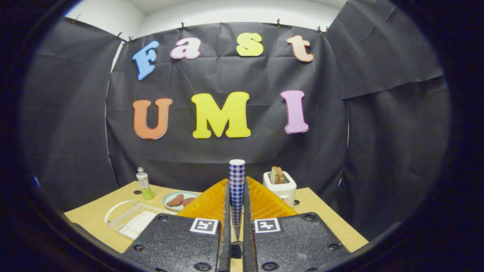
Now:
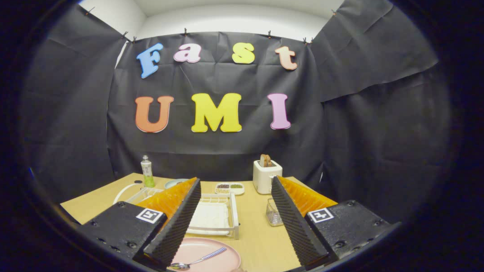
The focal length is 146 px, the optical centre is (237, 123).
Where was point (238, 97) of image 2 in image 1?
[245, 96]
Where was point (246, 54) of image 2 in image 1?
[252, 45]
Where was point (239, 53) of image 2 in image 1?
[244, 44]
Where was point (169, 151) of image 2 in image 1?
[170, 159]
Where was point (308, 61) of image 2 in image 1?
[325, 51]
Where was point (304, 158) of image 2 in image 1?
[322, 166]
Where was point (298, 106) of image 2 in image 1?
[317, 104]
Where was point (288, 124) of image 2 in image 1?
[305, 127]
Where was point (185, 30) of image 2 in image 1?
[182, 24]
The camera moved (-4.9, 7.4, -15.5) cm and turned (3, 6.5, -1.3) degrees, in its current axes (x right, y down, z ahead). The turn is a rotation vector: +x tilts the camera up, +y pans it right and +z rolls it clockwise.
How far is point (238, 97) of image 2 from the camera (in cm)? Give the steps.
In image 1: (245, 96)
Lens distortion: small
Without the rotation = (245, 96) rotated by (-3, -6.5, 1.3) degrees = (229, 104)
Shift in x = 229 - 238 = -9 px, too small to triangulate
Estimated depth ~ 104.4 cm
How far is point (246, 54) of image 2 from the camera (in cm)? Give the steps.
In image 1: (252, 45)
Lens distortion: too large to triangulate
Estimated depth ~ 109.1 cm
